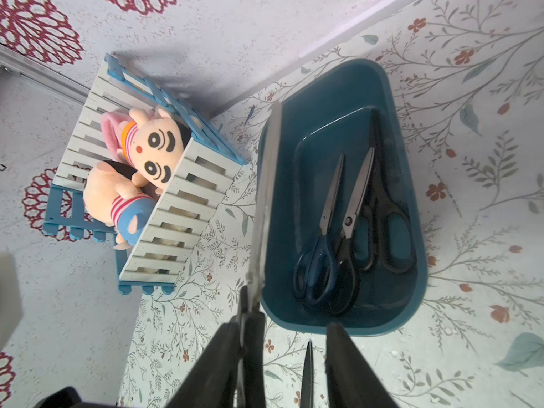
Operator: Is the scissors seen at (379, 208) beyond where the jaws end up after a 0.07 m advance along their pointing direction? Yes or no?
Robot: Yes
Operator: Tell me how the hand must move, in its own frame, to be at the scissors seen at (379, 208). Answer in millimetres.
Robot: 104 mm right, 31 mm down, 163 mm forward
